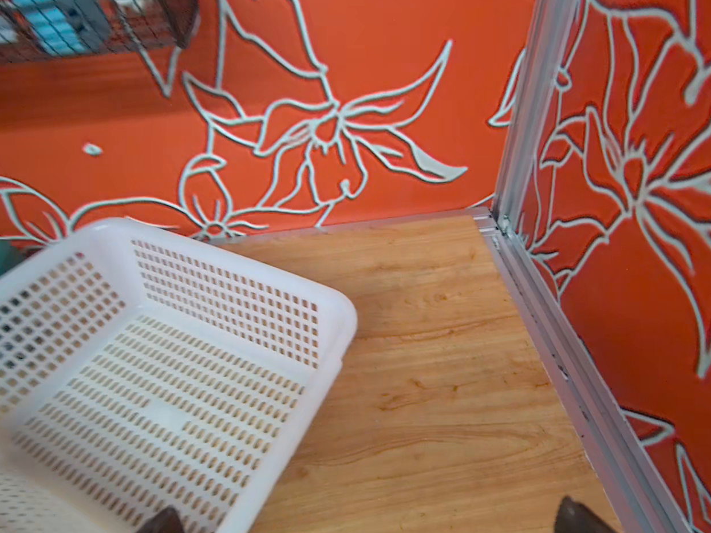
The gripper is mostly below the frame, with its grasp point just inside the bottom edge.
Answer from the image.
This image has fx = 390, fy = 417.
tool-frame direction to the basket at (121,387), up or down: down
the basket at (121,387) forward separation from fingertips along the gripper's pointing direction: 26.8 cm
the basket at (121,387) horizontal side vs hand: left
